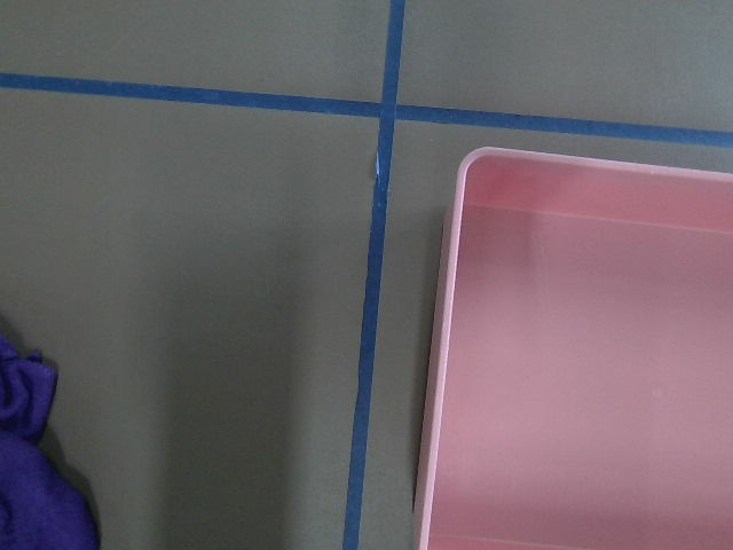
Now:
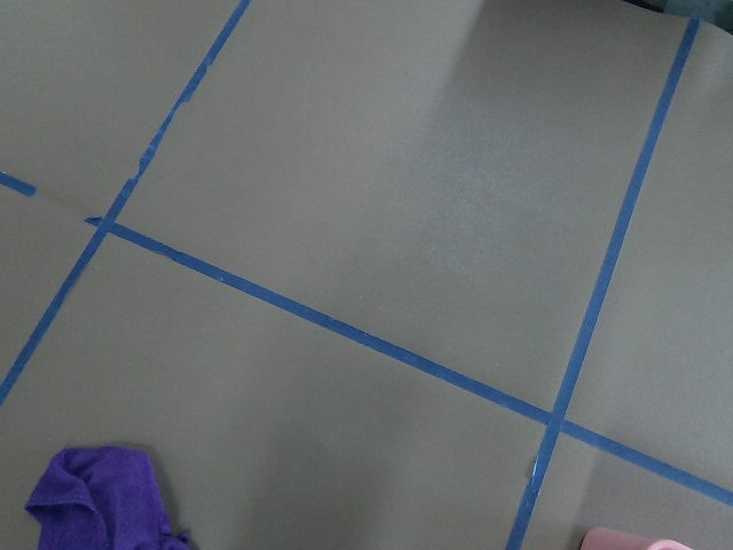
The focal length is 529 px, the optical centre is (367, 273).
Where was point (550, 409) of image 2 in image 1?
[379, 100]
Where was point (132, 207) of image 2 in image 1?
out of view
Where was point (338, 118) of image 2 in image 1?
out of view
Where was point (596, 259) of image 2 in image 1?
out of view
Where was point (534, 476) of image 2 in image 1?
[379, 174]
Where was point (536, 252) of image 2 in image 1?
out of view
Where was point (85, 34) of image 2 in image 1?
out of view
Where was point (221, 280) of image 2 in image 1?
out of view
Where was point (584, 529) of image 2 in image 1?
[441, 210]
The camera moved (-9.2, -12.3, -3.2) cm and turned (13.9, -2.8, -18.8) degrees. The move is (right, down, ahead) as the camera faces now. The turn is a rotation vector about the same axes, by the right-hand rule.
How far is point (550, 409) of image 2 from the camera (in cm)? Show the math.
Same point in image 1: (379, 100)
Lens distortion: small
Corrected for the turn = (379, 100) rotated by (-13.9, 2.8, 18.8) degrees = (436, 248)
Disparity in y = 248 - 409 = -161 px
Pixels from centre = 248 - 273 = -25 px
Depth = (focal length × move down - pixels from centre × move ahead) / disparity = (529 × (-12.3) - (-25) × (-3.2)) / (-161) = (-6506.7 - 80) / (-161) = -6586.7 / (-161) = 40.9 cm
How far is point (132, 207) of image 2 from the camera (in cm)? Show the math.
Same point in image 1: out of view, so can't triangulate
Depth by eye ≈ 45.1 cm
